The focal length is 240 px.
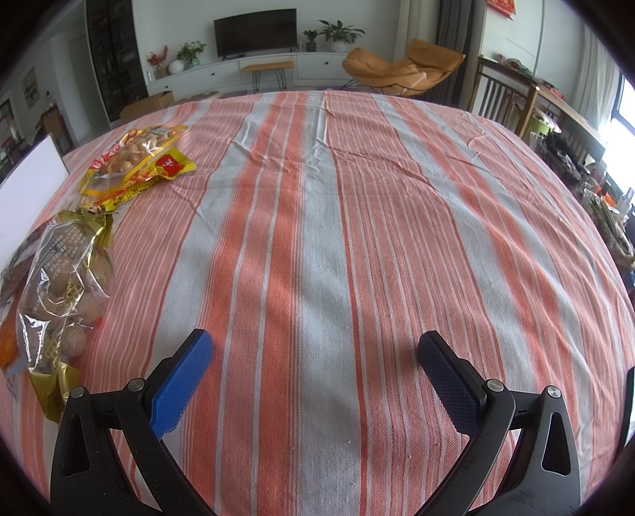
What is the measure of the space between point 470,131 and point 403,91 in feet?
4.748

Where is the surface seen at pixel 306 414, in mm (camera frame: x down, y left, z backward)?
(74, 5, -103)

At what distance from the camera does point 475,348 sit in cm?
11.9

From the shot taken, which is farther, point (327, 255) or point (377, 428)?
point (327, 255)

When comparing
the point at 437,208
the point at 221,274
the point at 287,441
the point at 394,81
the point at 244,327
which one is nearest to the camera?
the point at 287,441

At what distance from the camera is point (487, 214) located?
7.44 inches

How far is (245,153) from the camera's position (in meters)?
0.242

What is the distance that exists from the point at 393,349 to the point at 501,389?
66 millimetres

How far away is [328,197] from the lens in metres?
0.195

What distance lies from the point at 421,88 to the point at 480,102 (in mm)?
804

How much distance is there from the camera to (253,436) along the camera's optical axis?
0.314 feet

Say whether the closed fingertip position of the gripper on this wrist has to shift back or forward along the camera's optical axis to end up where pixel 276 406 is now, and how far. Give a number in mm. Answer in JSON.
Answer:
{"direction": "back", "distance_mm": 24}

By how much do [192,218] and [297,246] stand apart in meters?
0.095

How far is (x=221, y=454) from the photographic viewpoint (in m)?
0.088

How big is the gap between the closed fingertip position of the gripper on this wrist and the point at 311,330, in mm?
4

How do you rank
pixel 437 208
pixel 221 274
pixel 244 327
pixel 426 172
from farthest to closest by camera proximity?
pixel 426 172, pixel 437 208, pixel 221 274, pixel 244 327

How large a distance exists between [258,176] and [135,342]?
0.171m

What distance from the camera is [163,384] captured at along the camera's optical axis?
0.070 metres

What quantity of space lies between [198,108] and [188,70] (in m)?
2.979

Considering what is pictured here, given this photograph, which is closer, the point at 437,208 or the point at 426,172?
the point at 437,208

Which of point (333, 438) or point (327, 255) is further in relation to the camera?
point (327, 255)

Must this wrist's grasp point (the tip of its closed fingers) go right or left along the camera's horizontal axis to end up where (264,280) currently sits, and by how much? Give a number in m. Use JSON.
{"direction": "left", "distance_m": 0.033}

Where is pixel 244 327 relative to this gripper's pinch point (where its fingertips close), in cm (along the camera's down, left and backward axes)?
(0.0, 4.1, -0.1)

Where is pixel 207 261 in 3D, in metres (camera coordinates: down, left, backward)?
(-0.001, 0.074, -0.157)

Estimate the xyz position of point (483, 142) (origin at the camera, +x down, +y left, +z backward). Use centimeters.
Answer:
(-19.4, -27.0, -29.7)

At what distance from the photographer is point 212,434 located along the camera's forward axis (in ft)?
0.308

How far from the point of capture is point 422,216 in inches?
7.21
